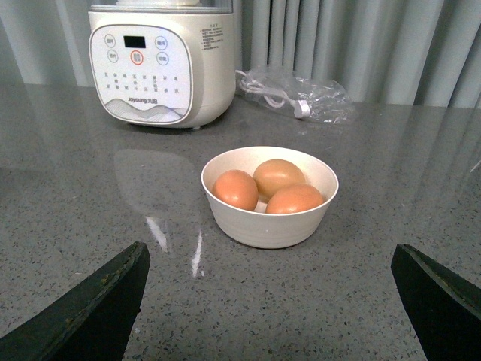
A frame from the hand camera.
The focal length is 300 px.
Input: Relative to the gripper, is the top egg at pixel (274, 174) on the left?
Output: no
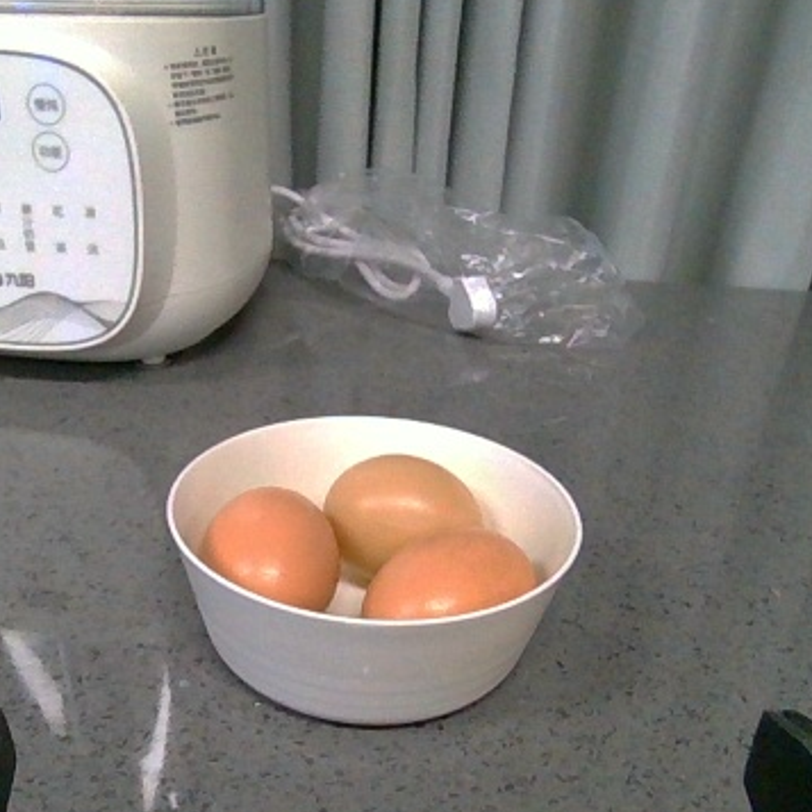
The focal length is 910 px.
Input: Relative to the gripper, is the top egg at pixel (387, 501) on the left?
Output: no
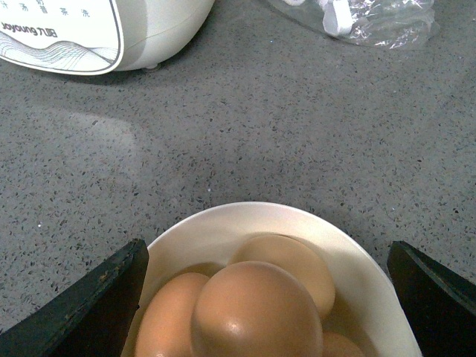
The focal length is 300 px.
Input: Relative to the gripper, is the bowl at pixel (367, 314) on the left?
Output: no
